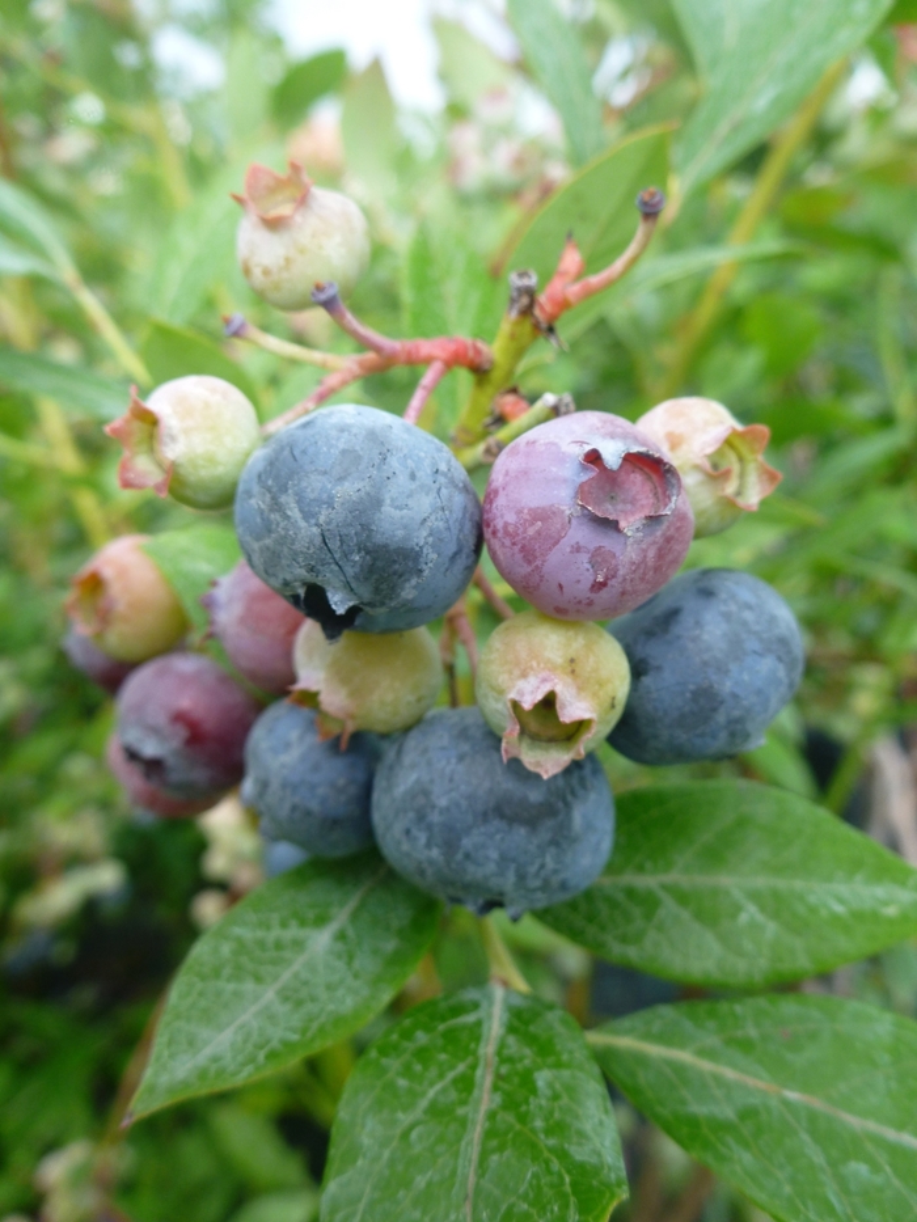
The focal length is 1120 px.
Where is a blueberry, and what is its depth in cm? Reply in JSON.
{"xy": [359, 521], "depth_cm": 6.9}
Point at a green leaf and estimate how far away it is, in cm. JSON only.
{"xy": [286, 975], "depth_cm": 9.1}
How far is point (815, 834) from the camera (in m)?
0.096
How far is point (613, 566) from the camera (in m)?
0.072
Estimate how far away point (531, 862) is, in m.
0.081
